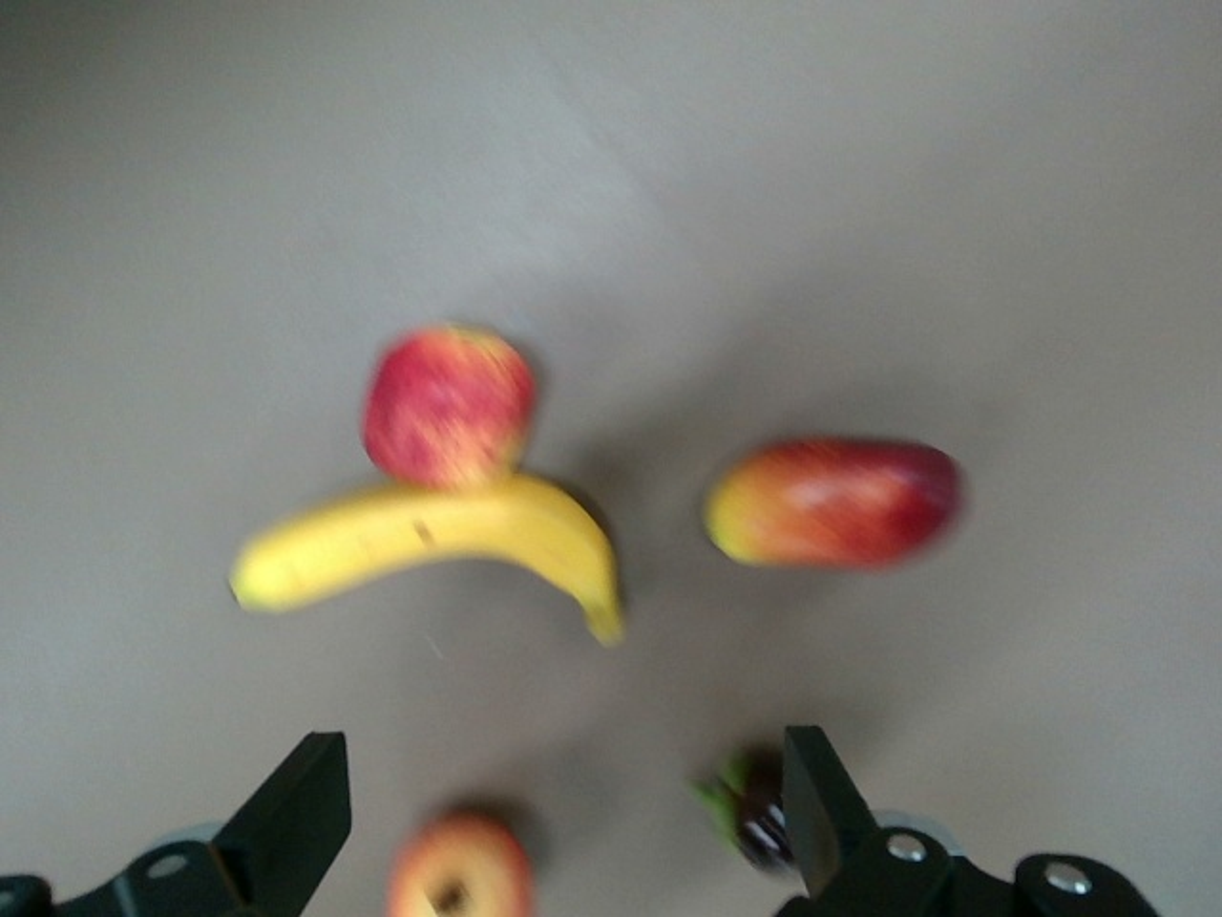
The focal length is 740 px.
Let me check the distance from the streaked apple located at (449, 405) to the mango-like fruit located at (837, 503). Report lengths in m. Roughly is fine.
0.18 m
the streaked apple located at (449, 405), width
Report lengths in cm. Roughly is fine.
7 cm
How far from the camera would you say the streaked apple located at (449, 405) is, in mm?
305 mm
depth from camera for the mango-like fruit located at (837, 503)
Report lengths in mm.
337 mm
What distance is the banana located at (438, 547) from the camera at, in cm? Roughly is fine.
35 cm
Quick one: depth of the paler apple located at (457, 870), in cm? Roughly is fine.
37 cm
